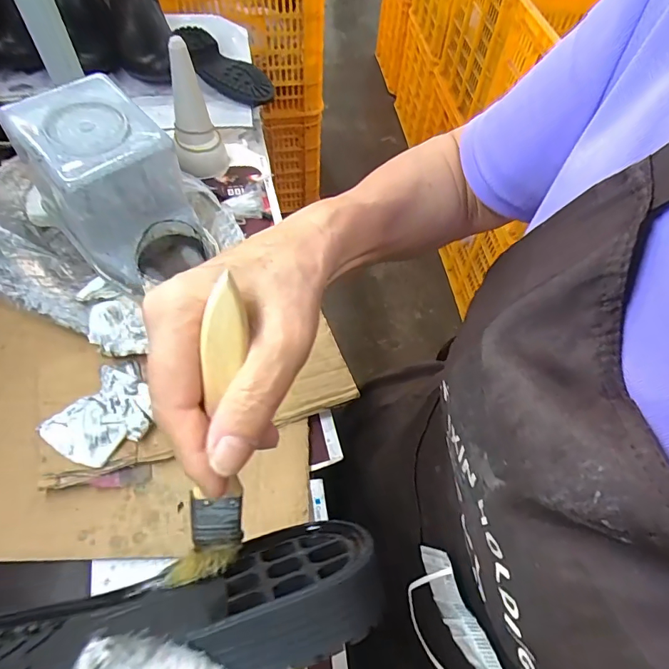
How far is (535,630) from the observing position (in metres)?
0.184

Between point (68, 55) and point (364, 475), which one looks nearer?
point (364, 475)

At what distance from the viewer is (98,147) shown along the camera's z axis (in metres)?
0.357

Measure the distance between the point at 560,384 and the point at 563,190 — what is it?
11.5 centimetres

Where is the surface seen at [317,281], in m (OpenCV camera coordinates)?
(-0.007, -0.023, 0.195)

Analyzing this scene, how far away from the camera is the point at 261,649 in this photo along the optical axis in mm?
160

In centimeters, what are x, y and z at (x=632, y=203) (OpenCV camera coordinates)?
(12.1, -5.3, 18.2)

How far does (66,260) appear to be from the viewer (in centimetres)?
45.8

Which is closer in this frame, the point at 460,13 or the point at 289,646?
the point at 289,646

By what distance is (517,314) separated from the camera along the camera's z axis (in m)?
0.200

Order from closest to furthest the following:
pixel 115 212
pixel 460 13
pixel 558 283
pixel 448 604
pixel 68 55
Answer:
pixel 558 283 < pixel 448 604 < pixel 115 212 < pixel 68 55 < pixel 460 13

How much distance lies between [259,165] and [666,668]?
1.985 ft

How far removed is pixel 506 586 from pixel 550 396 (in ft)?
0.310

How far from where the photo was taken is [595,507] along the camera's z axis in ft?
0.467

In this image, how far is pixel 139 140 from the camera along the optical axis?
0.363m

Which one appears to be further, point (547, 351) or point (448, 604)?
point (448, 604)

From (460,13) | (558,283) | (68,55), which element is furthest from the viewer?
(460,13)

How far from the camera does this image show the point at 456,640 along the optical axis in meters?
0.296

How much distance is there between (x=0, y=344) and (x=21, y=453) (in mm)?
127

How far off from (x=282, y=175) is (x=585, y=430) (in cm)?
152.1

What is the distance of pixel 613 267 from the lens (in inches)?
6.98

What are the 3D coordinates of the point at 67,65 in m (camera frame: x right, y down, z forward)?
(-0.313, -0.316, 0.524)

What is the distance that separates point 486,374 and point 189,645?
0.153 meters
